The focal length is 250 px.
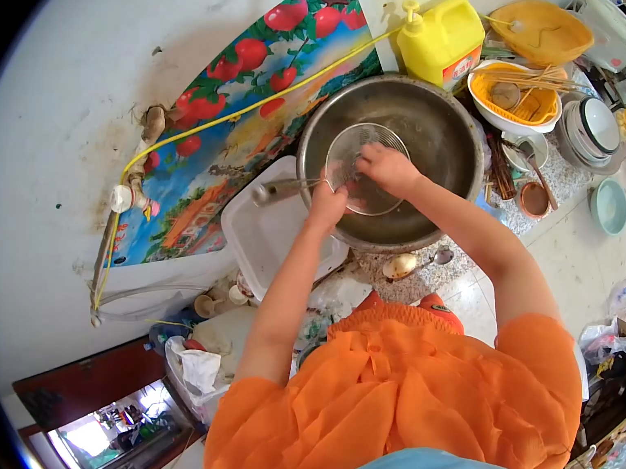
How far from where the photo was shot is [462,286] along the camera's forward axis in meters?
1.11

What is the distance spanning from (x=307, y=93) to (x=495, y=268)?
505 mm

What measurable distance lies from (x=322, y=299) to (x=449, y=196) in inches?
42.25

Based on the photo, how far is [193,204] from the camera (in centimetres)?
66.7

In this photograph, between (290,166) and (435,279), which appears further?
(290,166)

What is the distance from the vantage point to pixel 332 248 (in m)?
0.63

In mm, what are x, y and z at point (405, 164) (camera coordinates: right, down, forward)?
(149, -116, 381)

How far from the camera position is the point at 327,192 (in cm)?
39.4

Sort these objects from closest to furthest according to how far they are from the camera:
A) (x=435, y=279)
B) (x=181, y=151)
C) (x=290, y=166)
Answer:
(x=181, y=151)
(x=435, y=279)
(x=290, y=166)

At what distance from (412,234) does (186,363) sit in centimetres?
132.7

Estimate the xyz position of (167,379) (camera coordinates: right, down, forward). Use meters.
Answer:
(-1.918, 1.762, 2.375)

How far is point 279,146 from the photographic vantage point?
0.66 meters

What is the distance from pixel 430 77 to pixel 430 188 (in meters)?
0.32

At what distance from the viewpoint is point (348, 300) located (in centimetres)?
138.6

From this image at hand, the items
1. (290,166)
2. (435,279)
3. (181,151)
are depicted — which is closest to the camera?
(181,151)

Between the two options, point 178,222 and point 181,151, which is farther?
point 178,222

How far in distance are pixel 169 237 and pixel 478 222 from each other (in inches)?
33.04

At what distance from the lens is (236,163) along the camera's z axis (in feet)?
2.04

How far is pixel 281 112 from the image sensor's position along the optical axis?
52.3 cm

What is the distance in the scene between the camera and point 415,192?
0.37 m

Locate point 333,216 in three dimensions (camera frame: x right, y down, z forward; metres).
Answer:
(0.032, -0.028, 0.390)

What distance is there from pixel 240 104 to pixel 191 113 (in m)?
0.10

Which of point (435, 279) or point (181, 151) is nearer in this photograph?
point (181, 151)
